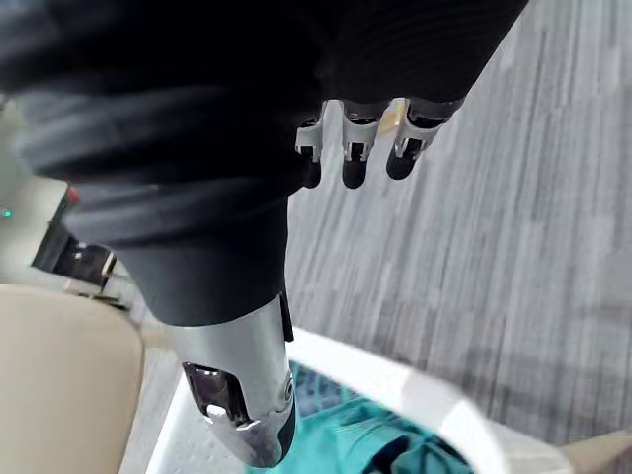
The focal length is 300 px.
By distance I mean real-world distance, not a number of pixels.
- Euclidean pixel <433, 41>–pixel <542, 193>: 71 centimetres
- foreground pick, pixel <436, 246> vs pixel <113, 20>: pixel <113, 20>
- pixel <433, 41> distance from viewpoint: 6 centimetres
